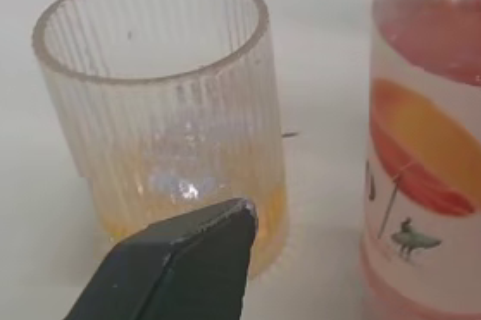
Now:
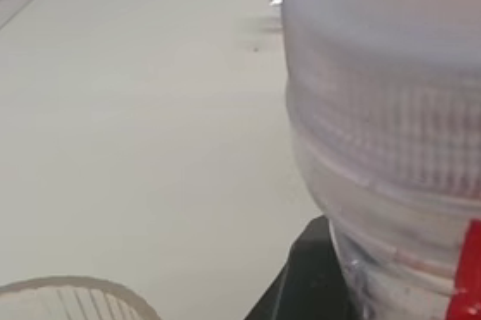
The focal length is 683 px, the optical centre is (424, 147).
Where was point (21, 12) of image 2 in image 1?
out of view
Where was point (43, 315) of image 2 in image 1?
[175, 0]
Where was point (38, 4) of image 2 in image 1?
out of view
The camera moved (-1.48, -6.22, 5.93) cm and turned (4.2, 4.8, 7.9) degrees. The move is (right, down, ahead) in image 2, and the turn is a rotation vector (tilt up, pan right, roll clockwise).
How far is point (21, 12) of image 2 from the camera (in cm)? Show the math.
Match in image 1: out of view, so can't triangulate
Depth by eye ≈ 50.0 cm
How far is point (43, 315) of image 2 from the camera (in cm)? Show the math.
Match in image 1: (175, 0)
Lens distortion: small
Corrected for the turn = (175, 0) rotated by (-4.2, -4.8, -7.9) degrees = (96, 87)
Parallax in y = 87 - 315 = -228 px
Pixels from centre = 87 - 147 = -60 px
Depth = (focal length · move down - pixels from centre · move ahead) / parallax = (683 · (-6.22) - (-60) · 5.93) / (-228) = (-4248.26 - (-355.8)) / (-228) = -3892.46 / (-228) = 17.1 cm
